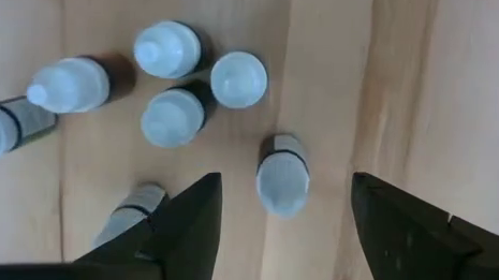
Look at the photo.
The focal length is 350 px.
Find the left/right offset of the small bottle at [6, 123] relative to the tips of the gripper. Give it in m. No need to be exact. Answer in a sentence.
The left/right gap between the gripper fingers and the small bottle at [6, 123] measures 0.10 m to the left.
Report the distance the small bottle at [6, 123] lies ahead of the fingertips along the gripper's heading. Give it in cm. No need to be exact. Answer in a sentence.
Along where the gripper points, the separation between its tips and the small bottle at [6, 123] is 2 cm.
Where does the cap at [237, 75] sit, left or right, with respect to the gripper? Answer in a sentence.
Relative to the end effector, the cap at [237, 75] falls on the left.
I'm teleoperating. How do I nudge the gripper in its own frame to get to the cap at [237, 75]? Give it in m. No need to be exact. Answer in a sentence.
Using the gripper's own axes, the move from the fingertips to the cap at [237, 75] is 0.02 m to the left, 0.04 m up and 0.01 m forward.
